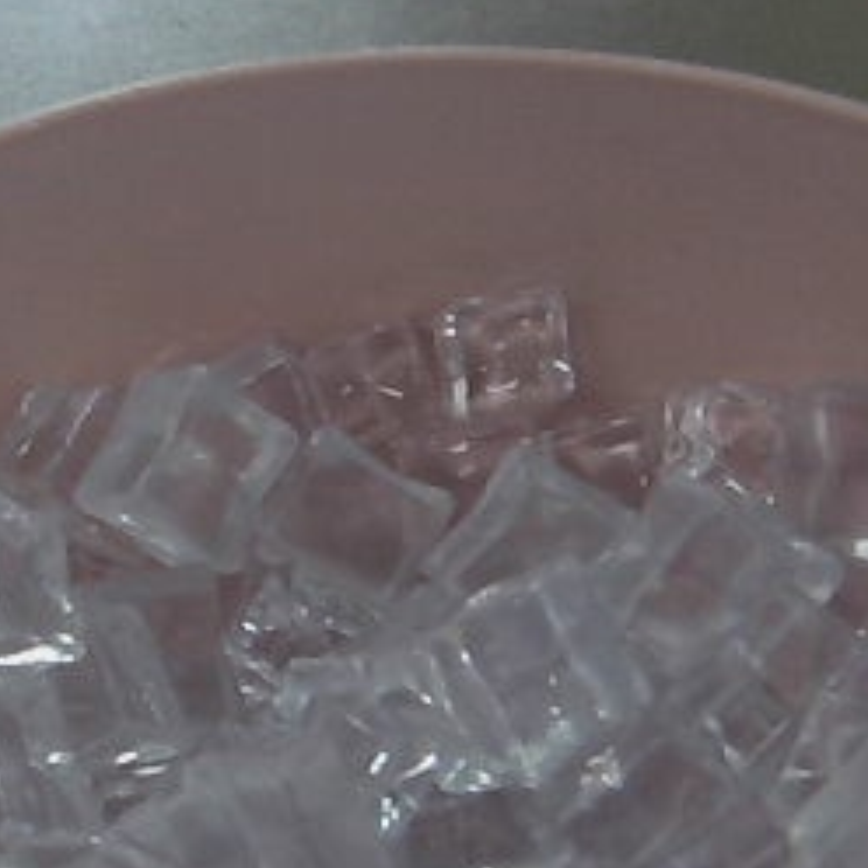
Prompt: the ice @ x=187, y=463, width
Response: 2.5 cm

Prompt: What is the depth value of the ice @ x=187, y=463?
Response: 23.8 cm

